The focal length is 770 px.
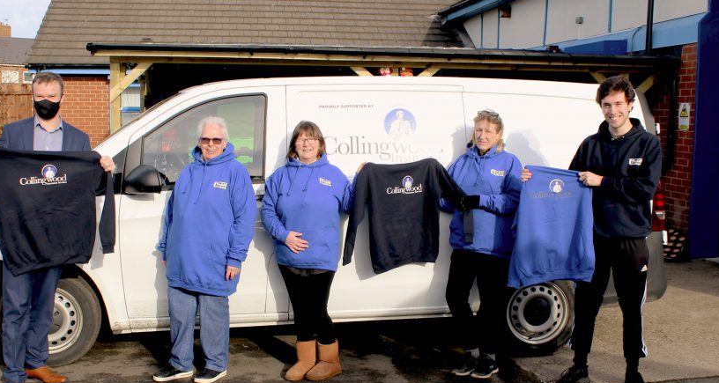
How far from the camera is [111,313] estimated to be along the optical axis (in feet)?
17.4

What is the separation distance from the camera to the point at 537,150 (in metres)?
5.64

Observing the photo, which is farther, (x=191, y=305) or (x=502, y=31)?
(x=502, y=31)

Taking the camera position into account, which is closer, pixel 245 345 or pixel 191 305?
pixel 191 305

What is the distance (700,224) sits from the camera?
9261mm

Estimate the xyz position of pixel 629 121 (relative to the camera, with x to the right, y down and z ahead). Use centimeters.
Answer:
(168, -44, 473)

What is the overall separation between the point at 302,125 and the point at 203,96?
87 cm

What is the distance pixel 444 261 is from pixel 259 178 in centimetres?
145

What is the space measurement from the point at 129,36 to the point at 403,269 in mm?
14330

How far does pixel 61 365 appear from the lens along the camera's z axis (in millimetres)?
5336

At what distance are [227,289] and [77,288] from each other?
1110 millimetres

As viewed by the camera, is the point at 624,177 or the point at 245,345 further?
the point at 245,345

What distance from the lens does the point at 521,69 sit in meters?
9.65

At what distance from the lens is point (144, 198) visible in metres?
5.20

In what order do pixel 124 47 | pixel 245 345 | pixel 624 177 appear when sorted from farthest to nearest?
pixel 124 47, pixel 245 345, pixel 624 177

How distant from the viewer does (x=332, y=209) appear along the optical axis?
5.01m

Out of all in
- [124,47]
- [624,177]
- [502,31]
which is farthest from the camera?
[502,31]

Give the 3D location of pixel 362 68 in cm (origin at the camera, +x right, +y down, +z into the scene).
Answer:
(4, -149, 927)

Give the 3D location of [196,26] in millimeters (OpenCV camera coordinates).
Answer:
(-3977, -4011, 18676)

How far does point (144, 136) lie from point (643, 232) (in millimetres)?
3330

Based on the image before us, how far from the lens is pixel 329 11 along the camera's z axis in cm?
2008

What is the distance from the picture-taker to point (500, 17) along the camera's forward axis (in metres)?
15.8

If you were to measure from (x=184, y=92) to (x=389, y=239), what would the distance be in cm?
179
